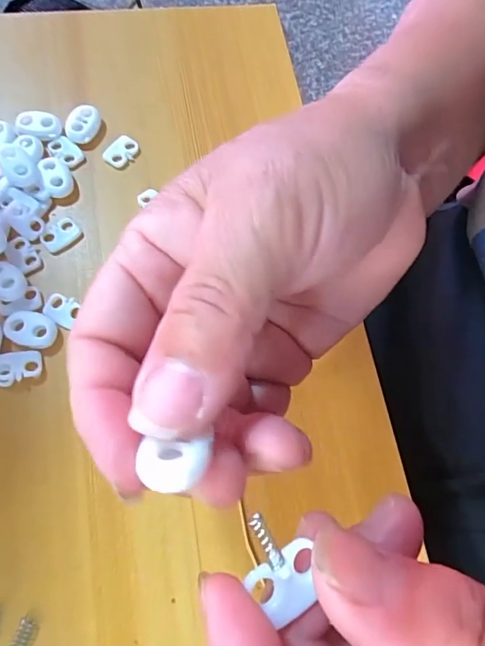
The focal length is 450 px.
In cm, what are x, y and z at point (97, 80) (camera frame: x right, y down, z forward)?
(-8.1, -13.5, 25.2)

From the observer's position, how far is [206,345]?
0.10m

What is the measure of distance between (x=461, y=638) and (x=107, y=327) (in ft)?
0.32

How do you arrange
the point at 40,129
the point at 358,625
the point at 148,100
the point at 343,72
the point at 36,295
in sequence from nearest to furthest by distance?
the point at 358,625, the point at 36,295, the point at 40,129, the point at 148,100, the point at 343,72

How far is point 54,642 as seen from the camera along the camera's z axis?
0.16 m

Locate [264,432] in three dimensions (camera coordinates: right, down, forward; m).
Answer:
(0.005, 0.025, 0.104)

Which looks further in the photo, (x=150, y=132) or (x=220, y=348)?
(x=150, y=132)

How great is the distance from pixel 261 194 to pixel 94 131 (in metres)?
0.17

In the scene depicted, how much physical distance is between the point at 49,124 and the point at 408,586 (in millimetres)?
247

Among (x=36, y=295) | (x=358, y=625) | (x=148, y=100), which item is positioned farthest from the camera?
(x=148, y=100)

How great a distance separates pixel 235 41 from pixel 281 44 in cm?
2.8

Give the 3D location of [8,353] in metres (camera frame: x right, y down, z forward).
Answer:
(-0.100, 0.013, 0.194)

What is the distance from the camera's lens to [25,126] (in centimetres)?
23.0

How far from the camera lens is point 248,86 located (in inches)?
10.41

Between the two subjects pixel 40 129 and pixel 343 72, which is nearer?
pixel 40 129

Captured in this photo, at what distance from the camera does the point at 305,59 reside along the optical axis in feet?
3.28

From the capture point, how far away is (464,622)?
0.08m

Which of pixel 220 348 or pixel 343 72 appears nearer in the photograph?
pixel 220 348

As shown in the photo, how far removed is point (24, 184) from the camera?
0.710 ft

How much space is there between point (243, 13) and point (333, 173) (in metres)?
0.23

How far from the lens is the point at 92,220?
222 millimetres

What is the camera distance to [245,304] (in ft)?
0.32

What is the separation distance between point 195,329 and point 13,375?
128mm
